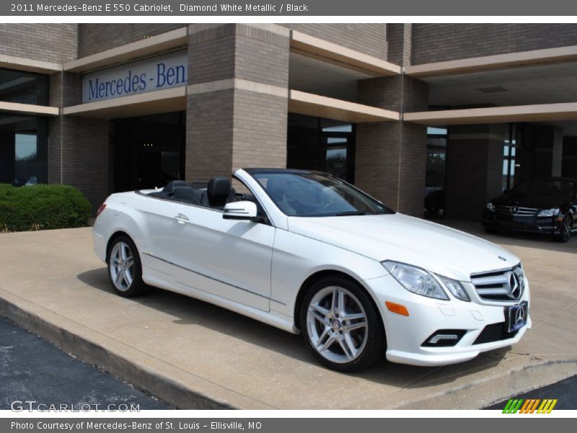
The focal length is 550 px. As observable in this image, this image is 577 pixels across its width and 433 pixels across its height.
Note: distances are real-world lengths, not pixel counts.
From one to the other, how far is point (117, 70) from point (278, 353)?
36.7 ft

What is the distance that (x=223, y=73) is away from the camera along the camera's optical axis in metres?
10.4

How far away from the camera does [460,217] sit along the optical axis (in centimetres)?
1797

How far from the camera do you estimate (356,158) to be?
14492mm

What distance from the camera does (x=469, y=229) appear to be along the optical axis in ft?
48.6

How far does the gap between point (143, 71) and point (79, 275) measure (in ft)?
22.8

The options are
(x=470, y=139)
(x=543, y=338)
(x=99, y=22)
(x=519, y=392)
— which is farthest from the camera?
(x=470, y=139)

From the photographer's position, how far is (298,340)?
189 inches

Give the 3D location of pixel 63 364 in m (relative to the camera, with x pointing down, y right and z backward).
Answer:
(1.20, -1.82, -4.42)

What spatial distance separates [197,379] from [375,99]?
37.7 ft

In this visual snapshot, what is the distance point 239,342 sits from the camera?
471 centimetres

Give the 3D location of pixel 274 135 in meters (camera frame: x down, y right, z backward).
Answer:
(-1.62, -0.28, -10.91)

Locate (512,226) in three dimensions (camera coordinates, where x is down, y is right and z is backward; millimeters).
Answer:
(241, 5163, -12609)

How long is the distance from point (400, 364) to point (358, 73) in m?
10.5

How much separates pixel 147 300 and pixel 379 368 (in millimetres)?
2925

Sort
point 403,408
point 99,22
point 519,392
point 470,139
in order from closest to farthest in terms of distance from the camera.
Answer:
point 403,408 → point 519,392 → point 99,22 → point 470,139

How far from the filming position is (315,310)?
13.8ft

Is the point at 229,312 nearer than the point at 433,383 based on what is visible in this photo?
No

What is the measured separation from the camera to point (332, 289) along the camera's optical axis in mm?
4070

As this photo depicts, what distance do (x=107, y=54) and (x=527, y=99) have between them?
41.0 feet

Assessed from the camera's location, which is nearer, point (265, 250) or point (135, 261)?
point (265, 250)

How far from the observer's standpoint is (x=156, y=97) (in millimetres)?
11820
